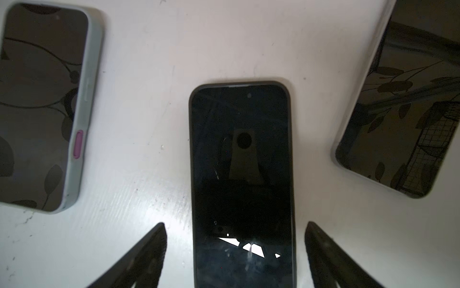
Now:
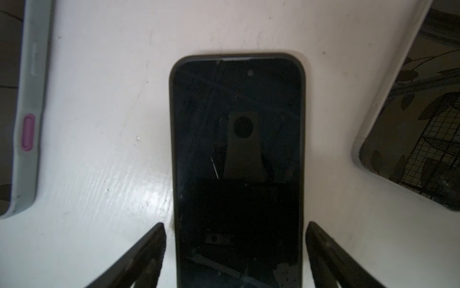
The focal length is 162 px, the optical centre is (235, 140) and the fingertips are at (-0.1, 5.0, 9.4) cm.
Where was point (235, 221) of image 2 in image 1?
[239, 213]
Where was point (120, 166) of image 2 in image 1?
[147, 170]
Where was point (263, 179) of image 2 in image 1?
[260, 181]
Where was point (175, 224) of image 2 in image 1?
[191, 216]
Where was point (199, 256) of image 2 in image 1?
[210, 243]
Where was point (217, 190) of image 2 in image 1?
[224, 190]
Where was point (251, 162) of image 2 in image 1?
[250, 167]
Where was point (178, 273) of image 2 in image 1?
[194, 257]
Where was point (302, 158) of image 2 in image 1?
[290, 162]
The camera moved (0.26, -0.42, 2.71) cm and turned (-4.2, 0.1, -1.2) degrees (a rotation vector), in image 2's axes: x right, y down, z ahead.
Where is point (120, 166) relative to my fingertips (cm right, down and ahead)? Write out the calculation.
Same point in image 1: (147, 170)
Lens distortion: small
Without the rotation = (147, 170) rotated by (4.2, -0.1, 1.2) degrees = (147, 156)
Parallax in x = 147 − 120 = 27 px
Pixels from centre = 147 − 235 = -88 px
Depth = (focal length × move right − pixels from centre × move ahead) / parallax = (162 × 0.26 − (-88) × 2.71) / 27 = (42.12 − (-238.48)) / 27 = 280.6 / 27 = 10.4 cm
Right of the camera = (x − centre x) × depth / focal length = (120 − 235) × 10.4 / 162 = -7.4 cm
Down from the camera = (y − centre y) × depth / focal length = (166 − 140) × 10.4 / 162 = 1.7 cm
Offset = (right, down, depth) − fingertips = (-7.4, 1.7, 10.4) − (-0.1, 5.0, 9.4) = (-7.3, -3.3, 1.0) cm
Would closing now pinch that exact spot? no
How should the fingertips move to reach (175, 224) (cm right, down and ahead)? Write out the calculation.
Same point in image 1: (191, 216)
Lens distortion: small
Without the rotation = (191, 216) rotated by (4.2, -0.1, 1.2) degrees = (191, 201)
Parallax in y = 201 − 224 = -23 px
Pixels from centre = 201 − 140 = 61 px
Depth = (focal length × move down − pixels from centre × move ahead) / parallax = (162 × (-0.42) − 61 × 2.71) / (-23) = (-68.04 − 165.31) / (-23) = -233.35 / (-23) = 10.1 cm
Right of the camera ≈ -3.8 cm
Down from the camera ≈ 4.9 cm
Offset = (right, down, depth) − fingertips = (-3.8, 4.9, 10.1) − (-0.1, 5.0, 9.4) = (-3.7, -0.1, 0.7) cm
Would closing now pinch that exact spot? maybe
